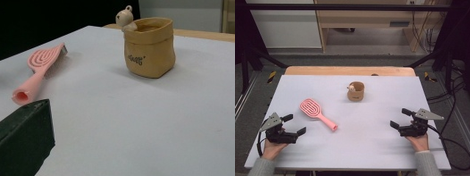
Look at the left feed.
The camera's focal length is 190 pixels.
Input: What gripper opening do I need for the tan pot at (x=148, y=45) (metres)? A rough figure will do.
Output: 0.08
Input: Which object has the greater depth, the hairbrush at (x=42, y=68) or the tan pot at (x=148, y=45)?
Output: hairbrush
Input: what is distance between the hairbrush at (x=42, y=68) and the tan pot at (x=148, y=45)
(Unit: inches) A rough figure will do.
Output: 9
